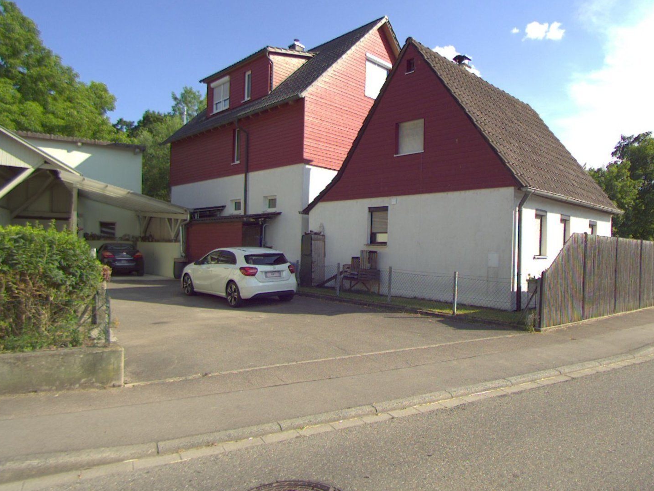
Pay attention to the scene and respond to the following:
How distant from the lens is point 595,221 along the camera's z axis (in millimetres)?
14251

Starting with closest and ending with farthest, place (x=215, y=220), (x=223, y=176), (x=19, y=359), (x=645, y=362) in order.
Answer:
(x=19, y=359)
(x=645, y=362)
(x=215, y=220)
(x=223, y=176)

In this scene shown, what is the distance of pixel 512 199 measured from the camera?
10161 mm

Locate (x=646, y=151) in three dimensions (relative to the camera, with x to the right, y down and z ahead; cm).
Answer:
(2713, -765, 3654)

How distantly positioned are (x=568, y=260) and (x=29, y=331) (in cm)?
908

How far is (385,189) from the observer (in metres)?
12.8

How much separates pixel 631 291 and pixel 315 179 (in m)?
10.5

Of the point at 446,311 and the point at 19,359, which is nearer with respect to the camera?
the point at 19,359

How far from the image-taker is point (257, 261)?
11.7m

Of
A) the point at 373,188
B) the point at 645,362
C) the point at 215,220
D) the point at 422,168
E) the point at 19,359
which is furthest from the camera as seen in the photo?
the point at 215,220

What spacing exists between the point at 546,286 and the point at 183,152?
18.6 meters

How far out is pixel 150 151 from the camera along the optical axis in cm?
4728

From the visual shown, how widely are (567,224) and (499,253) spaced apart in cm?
378

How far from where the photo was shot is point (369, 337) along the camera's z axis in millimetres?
8293

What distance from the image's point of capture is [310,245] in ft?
47.7

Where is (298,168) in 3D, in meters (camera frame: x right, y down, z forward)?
(-0.98, -2.61, 15.93)

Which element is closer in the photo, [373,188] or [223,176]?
[373,188]

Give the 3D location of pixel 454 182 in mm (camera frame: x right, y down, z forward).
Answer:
(3203, -1522, 11101)

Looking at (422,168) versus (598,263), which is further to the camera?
(422,168)

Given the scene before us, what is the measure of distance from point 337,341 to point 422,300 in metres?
4.47

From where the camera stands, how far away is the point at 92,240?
880 inches

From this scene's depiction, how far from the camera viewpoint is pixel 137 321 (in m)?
10.2

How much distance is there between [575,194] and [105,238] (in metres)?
23.7
